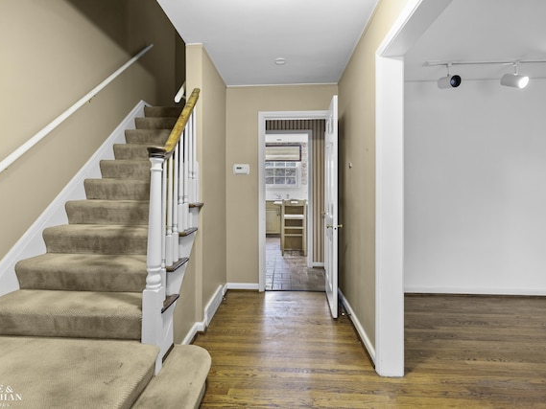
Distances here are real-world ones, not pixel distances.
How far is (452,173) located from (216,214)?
8.52 feet

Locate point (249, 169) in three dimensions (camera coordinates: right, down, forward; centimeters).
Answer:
(-28, -41, 370)

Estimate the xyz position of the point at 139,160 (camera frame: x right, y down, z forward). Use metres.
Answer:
(-1.25, -0.41, 2.99)

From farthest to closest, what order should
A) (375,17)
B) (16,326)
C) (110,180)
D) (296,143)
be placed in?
1. (296,143)
2. (110,180)
3. (375,17)
4. (16,326)

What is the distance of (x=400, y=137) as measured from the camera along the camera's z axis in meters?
1.97

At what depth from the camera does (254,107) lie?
12.1 ft

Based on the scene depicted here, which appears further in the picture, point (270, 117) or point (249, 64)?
point (270, 117)

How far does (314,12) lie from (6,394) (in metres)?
2.59

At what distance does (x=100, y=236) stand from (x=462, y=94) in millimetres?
3760

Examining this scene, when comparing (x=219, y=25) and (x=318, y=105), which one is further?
(x=318, y=105)

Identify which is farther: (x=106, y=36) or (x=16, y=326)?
(x=106, y=36)

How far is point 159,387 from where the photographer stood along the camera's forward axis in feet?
5.26

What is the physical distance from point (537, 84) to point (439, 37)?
5.67 ft

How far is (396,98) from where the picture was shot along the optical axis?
1959 mm

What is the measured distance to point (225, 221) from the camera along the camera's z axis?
372 cm

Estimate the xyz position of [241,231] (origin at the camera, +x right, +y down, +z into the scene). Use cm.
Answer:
(-37, 31, 375)

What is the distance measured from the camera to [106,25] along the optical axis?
3006 millimetres

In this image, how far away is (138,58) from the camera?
3591 millimetres

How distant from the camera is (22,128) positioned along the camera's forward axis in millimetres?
2102

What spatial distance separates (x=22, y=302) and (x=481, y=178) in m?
4.14

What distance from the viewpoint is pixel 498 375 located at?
2.01 metres

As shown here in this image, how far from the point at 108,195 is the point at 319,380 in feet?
6.97

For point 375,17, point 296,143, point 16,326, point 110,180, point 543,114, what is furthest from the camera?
point 296,143
